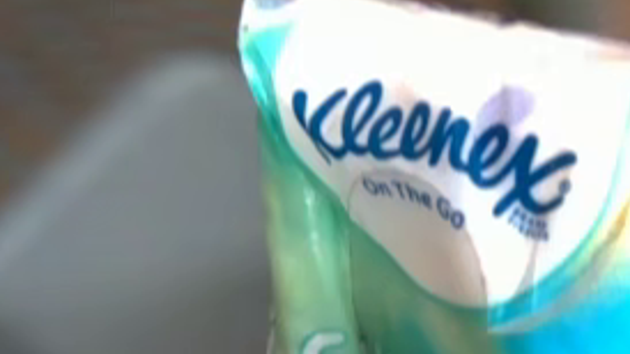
- Is pixel column 33, row 263 nearer the camera than pixel column 362, row 304 is? True or false?
- false
- depth from camera for pixel column 582, row 104
[centimetres] No need to be exact. Tell me briefly.
- 6cm from the camera.
- Camera distance of pixel column 88, row 143 (centimetres)? No need to be exact. Tell me briefly.
- That's 51cm.
- How far away does pixel column 389, row 65 sit from the point where this was shot (centimetres)? No need to be exact. Tell me briefly.
- Somewhere near 7cm.
